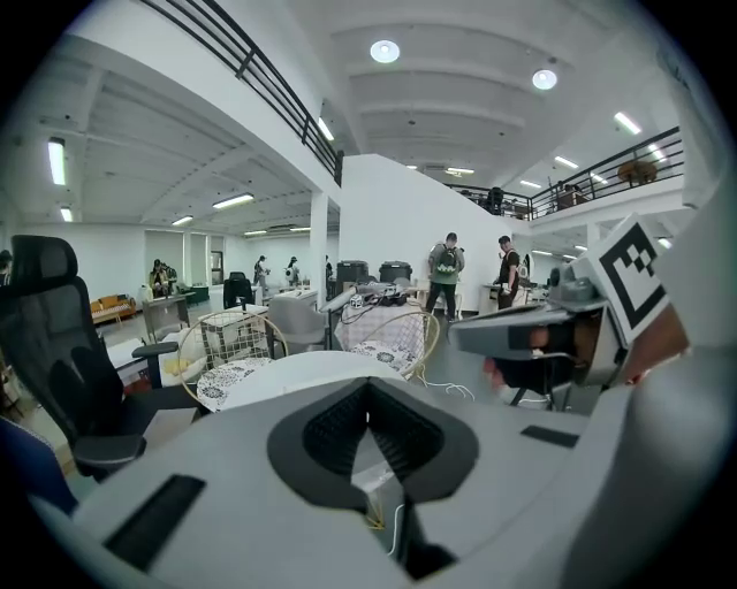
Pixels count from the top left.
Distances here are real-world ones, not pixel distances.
Q1. I'm wondering how far the spot at (364, 239) is from the spot at (428, 165).
A1. Approximately 549 cm.

Q2. I'm wondering how far the spot at (426, 185) is from the spot at (215, 369).
A2. Approximately 440 cm.

Q3. I'm wondering how far the spot at (362, 272) is from the spot at (473, 367).
A3. Approximately 242 cm.

Q4. What's the distance to the spot at (426, 185) from the camera position?
A4. Approximately 338 cm.

Q5. Depth reading at the spot at (473, 367)?
A5. Approximately 174 cm.

